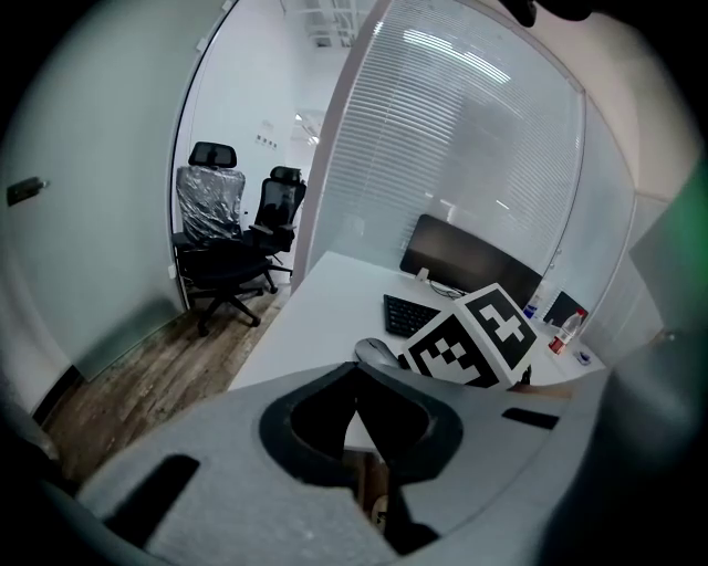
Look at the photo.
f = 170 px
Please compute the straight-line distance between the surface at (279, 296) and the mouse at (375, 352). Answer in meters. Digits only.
1.45
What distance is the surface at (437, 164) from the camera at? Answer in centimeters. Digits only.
51
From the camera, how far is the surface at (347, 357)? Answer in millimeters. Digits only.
254
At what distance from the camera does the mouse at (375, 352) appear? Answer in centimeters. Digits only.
25
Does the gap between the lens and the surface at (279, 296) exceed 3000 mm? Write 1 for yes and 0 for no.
0
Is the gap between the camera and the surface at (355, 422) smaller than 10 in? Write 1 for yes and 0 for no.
1
